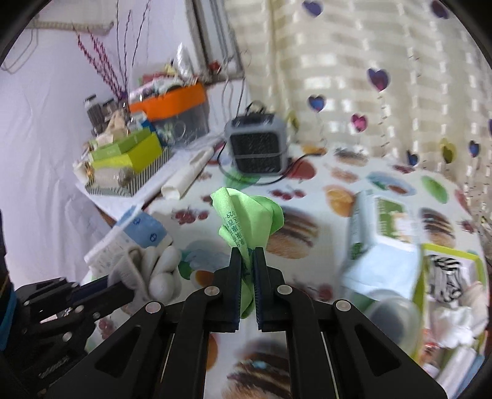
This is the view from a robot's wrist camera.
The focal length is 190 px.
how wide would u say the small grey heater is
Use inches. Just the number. 4.4
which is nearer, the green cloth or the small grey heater green cloth
